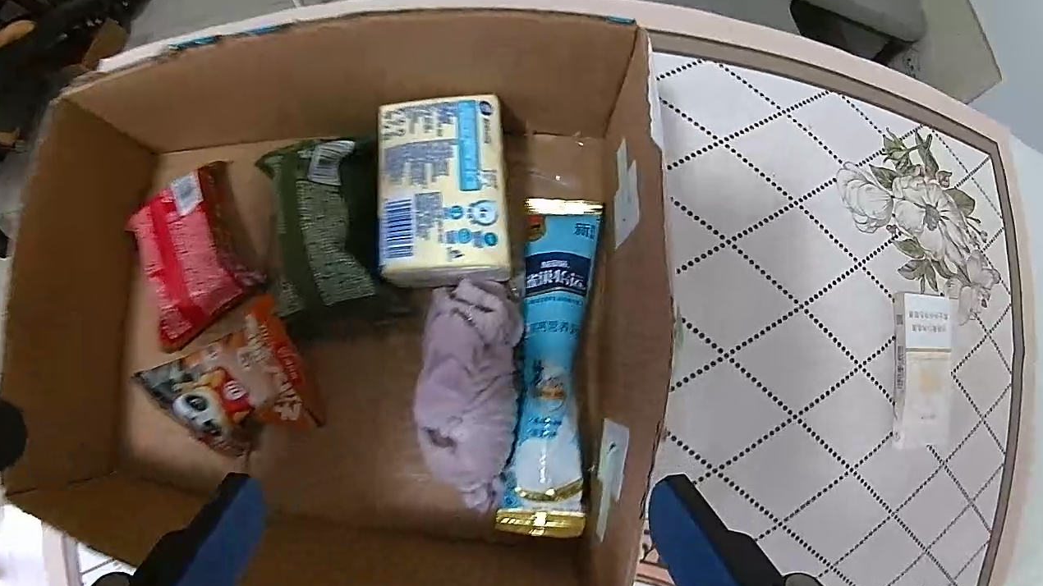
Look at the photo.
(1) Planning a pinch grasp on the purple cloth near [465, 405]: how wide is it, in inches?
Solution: 2 inches.
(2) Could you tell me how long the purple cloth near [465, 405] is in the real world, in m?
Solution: 0.10 metres.
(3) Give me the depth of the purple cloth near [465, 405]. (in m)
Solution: 0.22 metres.
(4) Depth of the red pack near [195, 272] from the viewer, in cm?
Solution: 26 centimetres.
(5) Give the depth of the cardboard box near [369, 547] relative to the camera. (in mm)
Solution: 241 millimetres.
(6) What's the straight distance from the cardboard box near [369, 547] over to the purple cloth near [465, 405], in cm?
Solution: 9 centimetres.
